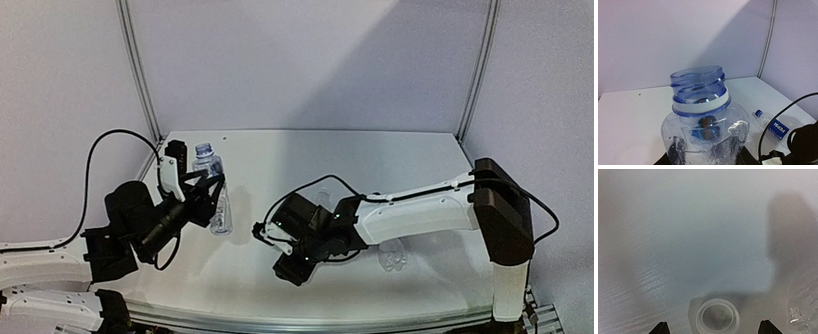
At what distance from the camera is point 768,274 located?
12.7 cm

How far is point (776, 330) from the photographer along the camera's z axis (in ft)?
0.255

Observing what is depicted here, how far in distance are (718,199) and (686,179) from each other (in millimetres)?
32

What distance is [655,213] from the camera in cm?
12.8

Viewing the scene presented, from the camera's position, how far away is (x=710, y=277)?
126 millimetres

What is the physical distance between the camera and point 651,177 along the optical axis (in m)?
0.130

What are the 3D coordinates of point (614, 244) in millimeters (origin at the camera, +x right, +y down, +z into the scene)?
(-80, -5, 127)

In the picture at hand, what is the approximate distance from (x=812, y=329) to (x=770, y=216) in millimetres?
114

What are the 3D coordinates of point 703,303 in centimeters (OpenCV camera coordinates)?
(-0.4, 4.1, 12.5)

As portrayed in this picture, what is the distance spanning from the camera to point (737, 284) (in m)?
0.126

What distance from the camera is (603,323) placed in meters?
0.124

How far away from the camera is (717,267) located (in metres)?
0.127

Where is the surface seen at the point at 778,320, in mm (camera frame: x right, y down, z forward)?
(60, 59, 125)

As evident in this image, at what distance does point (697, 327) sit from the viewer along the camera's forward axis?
125 mm

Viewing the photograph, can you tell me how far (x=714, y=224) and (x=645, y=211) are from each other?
0.190 ft

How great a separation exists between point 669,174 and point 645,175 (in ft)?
0.076

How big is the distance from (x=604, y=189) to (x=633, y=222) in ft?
0.167

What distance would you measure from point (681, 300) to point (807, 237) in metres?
0.119
